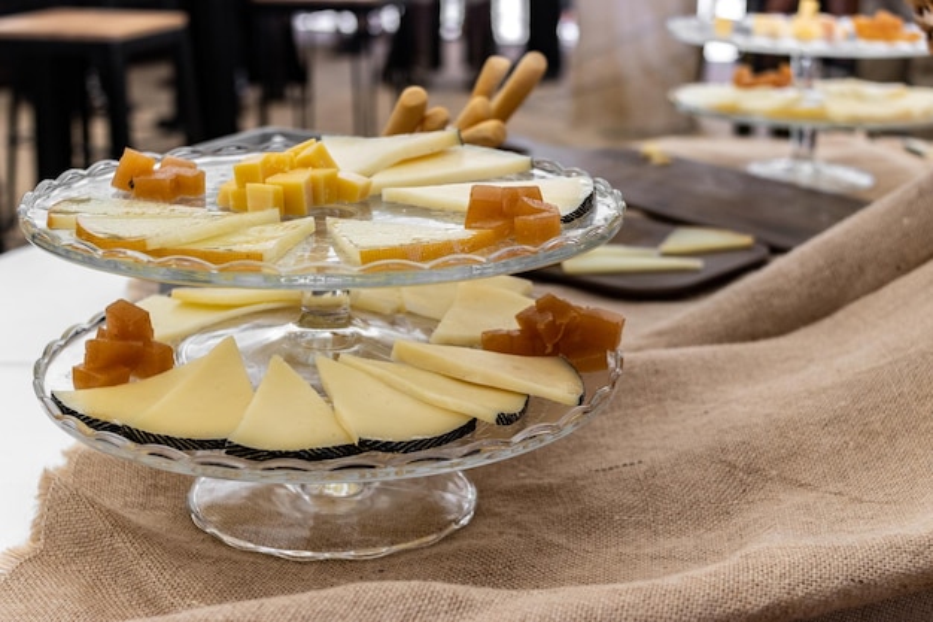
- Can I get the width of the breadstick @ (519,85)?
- 1.7 centimeters
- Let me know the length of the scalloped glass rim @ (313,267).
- 27.1 centimeters
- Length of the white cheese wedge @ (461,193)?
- 10.8 centimeters
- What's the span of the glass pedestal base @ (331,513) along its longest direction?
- 14.3 centimeters
